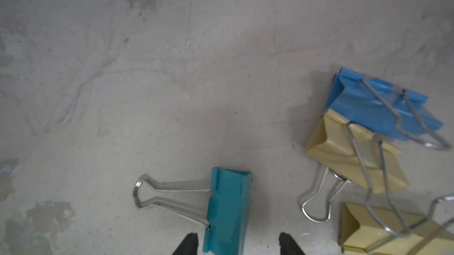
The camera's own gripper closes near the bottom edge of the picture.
<question>Is my end effector aligned on the blue clip at (x=352, y=99) inside 4 cm? Answer yes or no.</question>
<answer>No.</answer>
<question>From the tips of the fingers, how far forward along the approach axis is the blue clip at (x=352, y=99) in centimetres? Tell me briefly.</question>
<answer>Close to 3.0 cm.</answer>
